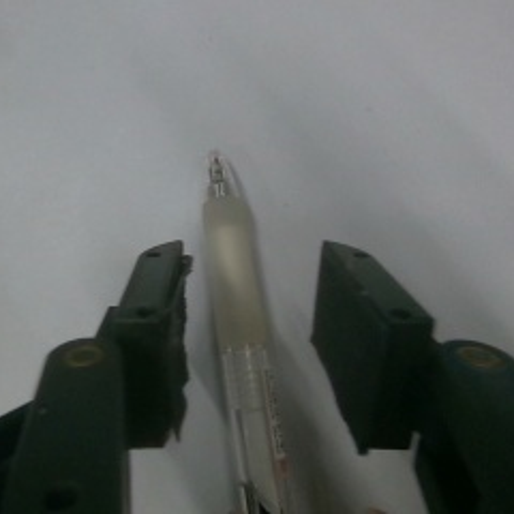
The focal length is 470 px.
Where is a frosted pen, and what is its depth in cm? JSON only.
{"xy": [238, 303], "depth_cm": 11.5}
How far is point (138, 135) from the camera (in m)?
0.14
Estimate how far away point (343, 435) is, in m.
0.11
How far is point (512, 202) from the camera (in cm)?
12.6
